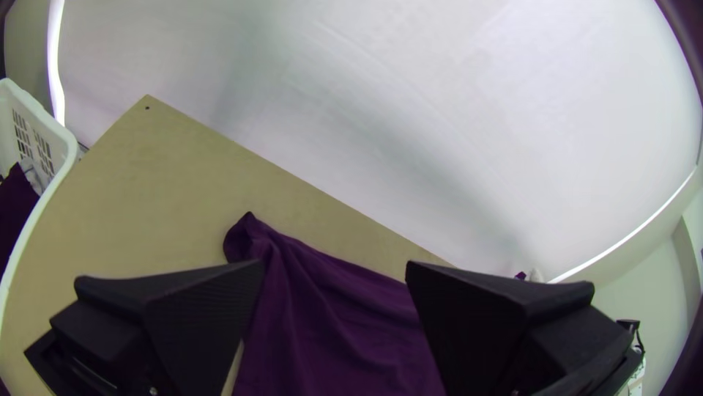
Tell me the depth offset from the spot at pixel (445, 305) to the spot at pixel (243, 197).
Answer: 247 millimeters.
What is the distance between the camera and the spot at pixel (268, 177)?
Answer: 363 millimeters.
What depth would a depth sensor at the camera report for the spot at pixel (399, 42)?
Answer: 278 millimeters.
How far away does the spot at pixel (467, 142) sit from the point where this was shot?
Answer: 377 millimeters.
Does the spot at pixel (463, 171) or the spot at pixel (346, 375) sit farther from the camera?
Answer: The spot at pixel (463, 171).
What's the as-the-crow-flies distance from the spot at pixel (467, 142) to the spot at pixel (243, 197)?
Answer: 364 millimeters.
